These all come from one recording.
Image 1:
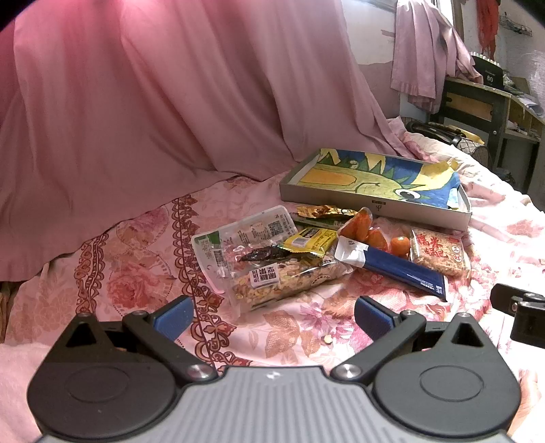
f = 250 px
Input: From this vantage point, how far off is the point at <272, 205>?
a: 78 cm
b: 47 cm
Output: b
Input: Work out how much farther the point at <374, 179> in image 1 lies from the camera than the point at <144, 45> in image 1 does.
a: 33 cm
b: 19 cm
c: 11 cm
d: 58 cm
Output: b
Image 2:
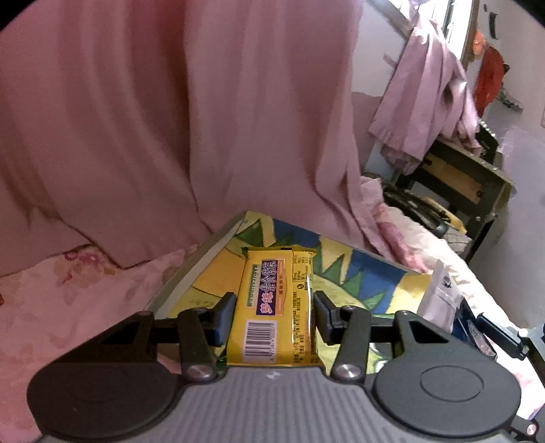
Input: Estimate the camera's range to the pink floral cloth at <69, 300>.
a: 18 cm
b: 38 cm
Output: a
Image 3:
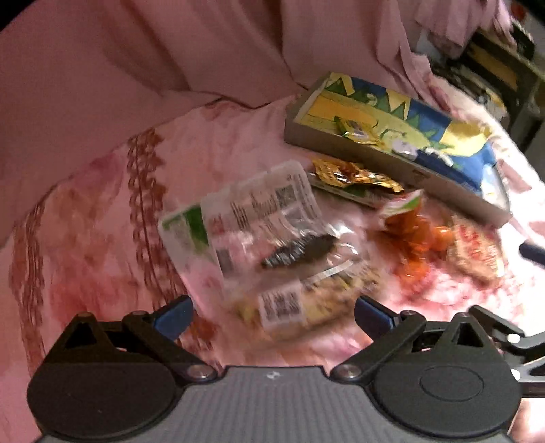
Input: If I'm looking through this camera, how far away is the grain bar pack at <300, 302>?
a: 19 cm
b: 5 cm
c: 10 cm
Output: a
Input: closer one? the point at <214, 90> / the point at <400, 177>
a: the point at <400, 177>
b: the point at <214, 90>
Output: a
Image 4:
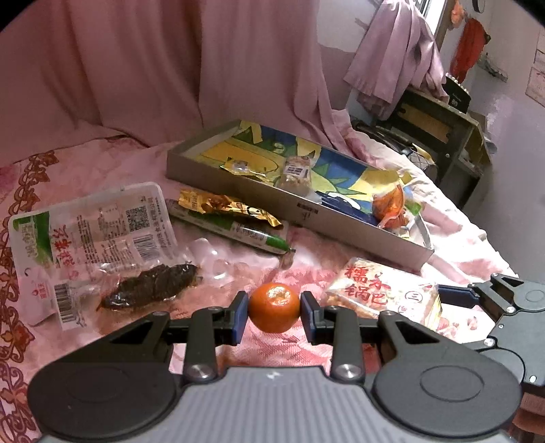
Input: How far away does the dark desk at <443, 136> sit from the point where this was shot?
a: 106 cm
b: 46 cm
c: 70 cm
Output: c
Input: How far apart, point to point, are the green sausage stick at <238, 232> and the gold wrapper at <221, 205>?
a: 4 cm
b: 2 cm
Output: a
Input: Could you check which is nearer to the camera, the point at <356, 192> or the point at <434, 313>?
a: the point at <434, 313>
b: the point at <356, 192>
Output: a
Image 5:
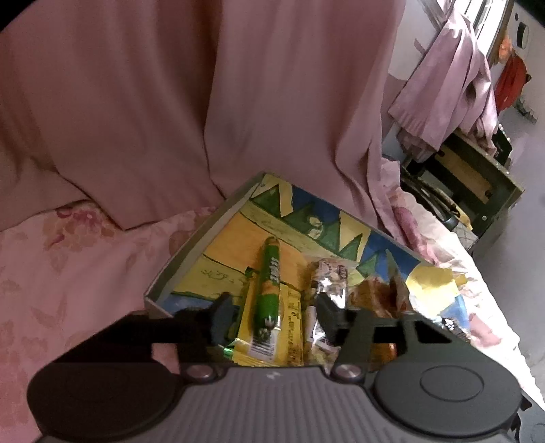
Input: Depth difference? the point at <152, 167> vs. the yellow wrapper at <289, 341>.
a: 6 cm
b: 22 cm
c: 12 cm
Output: c
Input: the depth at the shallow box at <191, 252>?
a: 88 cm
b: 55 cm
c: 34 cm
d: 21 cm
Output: d
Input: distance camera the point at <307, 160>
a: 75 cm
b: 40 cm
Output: b
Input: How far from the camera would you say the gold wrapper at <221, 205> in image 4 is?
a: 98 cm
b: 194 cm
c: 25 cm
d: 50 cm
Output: c
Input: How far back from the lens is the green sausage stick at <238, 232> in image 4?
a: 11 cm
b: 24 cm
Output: b
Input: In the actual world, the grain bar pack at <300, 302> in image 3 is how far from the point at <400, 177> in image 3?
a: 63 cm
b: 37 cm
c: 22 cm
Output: c
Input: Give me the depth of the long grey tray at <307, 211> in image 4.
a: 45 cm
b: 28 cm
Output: b
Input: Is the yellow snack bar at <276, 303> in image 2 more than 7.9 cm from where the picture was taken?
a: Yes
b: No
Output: a
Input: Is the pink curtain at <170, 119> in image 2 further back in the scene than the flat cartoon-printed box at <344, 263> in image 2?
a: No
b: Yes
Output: a
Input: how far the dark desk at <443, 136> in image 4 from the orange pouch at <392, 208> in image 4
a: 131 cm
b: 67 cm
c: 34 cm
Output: b
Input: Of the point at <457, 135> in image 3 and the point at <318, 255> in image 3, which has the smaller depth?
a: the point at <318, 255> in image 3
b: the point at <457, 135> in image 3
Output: a
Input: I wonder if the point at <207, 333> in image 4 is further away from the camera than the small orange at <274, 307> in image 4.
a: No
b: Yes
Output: a
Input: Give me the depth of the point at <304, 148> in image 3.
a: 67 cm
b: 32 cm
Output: b
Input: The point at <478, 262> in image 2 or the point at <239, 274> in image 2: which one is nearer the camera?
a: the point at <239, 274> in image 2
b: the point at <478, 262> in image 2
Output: a
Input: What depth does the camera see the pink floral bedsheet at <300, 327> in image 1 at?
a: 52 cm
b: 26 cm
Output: b
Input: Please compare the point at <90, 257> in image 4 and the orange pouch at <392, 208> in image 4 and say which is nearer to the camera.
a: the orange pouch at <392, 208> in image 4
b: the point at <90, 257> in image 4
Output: b
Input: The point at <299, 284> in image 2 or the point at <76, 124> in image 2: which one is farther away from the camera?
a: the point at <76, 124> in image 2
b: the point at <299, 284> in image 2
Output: a
